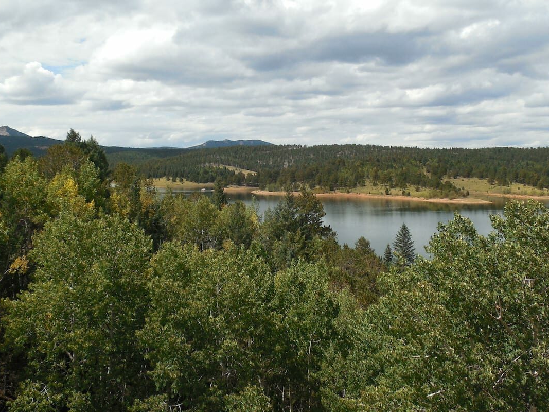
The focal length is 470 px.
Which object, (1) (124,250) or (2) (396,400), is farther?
(1) (124,250)

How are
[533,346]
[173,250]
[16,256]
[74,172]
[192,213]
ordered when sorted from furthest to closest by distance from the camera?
[192,213] > [74,172] > [16,256] > [173,250] > [533,346]

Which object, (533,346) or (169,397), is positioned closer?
(533,346)

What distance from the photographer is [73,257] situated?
16.1 m

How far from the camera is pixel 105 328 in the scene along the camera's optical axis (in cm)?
1545

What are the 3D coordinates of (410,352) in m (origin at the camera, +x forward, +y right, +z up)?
(13.13, 3.84, -4.12)

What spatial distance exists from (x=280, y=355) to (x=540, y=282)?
895 cm

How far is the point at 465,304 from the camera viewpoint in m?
12.5

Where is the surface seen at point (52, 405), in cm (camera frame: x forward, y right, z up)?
(1656, -783, -703)

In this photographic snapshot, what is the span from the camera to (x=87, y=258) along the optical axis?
16.4 metres

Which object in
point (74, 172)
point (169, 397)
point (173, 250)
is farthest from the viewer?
point (74, 172)

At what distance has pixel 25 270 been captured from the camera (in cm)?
2262

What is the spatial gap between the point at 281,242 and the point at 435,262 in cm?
3667

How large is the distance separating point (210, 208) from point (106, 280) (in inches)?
1608

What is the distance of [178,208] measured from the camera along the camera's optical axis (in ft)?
187

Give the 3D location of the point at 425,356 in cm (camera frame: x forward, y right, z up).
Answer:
(1307, 426, -422)

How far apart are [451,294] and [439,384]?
258 cm

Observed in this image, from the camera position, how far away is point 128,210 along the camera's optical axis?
4269 cm

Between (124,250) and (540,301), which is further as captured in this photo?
(124,250)

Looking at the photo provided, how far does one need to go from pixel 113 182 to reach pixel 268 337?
52793mm

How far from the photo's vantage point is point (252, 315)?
16.0 metres

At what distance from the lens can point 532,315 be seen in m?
11.5

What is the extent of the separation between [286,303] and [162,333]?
5395 mm
